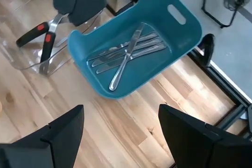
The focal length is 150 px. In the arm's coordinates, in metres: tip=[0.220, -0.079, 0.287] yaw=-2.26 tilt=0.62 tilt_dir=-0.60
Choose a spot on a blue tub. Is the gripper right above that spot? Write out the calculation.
Blue tub: pixel (181, 42)
Spot straight below the gripper: (120, 119)
Gap right in the image ≈ 0.162 m
Gap up in the image ≈ 0.198 m
Image right, in the arm's axes = (cos(yaw), sin(yaw)) = (cos(-2.26), sin(-2.26)) = (-0.636, -0.772)
Image up, in the arm's axes = (-sin(yaw), cos(yaw)) = (0.772, -0.636)
Move = gap right × image right + gap up × image up = 0.162 × (-0.636, -0.772) + 0.198 × (0.772, -0.636) = (0.050, -0.251) m
Target = tip + move = (0.220, -0.079) + (0.050, -0.251) = (0.270, -0.330) m
Length of the move = √(0.050² + (-0.251)²) = 0.256 m
Lined up (within 0.02 m)? 0.256 ≥ 0.02, so no
